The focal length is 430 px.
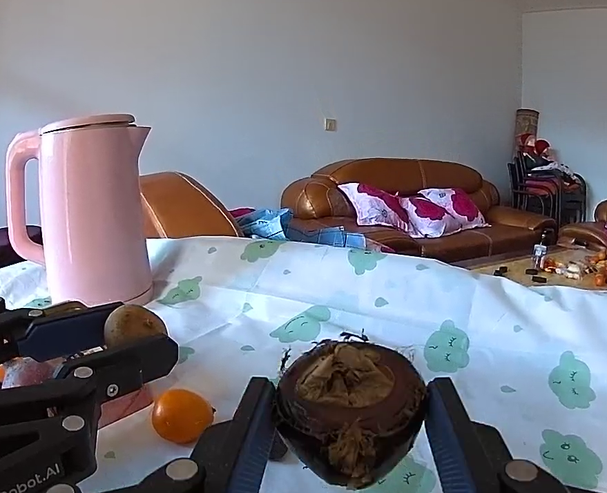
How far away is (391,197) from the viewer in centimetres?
267.6

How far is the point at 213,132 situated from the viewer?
262.8cm

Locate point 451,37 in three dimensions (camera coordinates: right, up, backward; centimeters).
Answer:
(133.2, 200.0, -348.0)

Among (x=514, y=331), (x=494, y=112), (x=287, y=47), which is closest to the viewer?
(x=514, y=331)

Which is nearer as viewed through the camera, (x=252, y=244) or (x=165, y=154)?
(x=252, y=244)

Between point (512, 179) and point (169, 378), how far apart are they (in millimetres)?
4196

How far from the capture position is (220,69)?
2565 mm

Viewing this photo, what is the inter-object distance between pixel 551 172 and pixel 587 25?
1767 mm

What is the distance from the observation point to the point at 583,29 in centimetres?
332.3

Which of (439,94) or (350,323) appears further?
(439,94)

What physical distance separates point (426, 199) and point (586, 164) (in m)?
2.123

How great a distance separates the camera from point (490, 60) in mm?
3794

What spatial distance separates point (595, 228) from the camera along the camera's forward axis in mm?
2796

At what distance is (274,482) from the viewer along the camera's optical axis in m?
0.217

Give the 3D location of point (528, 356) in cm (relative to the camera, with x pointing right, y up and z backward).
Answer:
(20.1, -9.7, -33.2)

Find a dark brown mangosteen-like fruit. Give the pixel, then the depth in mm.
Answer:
[351, 411], 100 mm

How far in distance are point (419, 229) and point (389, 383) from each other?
2600mm

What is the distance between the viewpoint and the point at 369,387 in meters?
0.104
